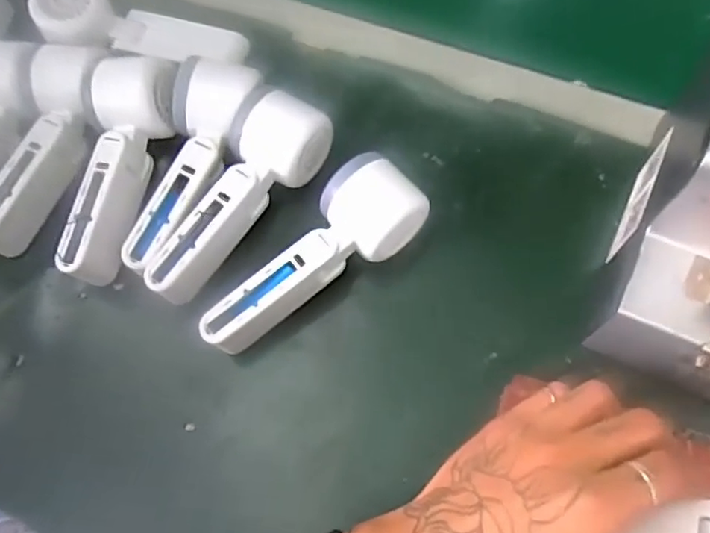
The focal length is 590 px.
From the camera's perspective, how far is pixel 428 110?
453 millimetres

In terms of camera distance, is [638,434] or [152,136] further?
[152,136]

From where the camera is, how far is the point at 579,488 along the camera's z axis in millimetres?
260

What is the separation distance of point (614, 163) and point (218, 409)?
332mm

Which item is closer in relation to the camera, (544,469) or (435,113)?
(544,469)

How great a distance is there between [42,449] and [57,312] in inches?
3.57

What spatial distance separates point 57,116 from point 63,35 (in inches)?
2.53

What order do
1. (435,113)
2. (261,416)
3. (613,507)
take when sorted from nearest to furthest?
(613,507)
(261,416)
(435,113)

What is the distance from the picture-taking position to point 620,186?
416mm

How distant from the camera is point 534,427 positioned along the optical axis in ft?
0.96

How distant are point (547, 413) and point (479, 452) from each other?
4.0 cm

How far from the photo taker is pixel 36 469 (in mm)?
373

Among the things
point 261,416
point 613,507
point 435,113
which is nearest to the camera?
point 613,507

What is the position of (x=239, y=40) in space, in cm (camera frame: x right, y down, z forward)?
(-9.0, -17.7, 46.5)

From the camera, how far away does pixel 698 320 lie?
31.3 cm

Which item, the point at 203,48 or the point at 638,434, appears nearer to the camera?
the point at 638,434

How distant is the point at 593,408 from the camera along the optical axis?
0.953 ft

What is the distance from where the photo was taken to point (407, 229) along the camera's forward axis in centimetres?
39.3

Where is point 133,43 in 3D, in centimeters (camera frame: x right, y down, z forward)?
(-16.6, -16.7, 44.8)

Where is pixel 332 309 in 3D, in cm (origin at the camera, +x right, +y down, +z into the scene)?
(-1.6, 3.0, 40.8)

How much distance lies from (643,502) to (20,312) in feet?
1.30

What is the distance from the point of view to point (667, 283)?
320mm
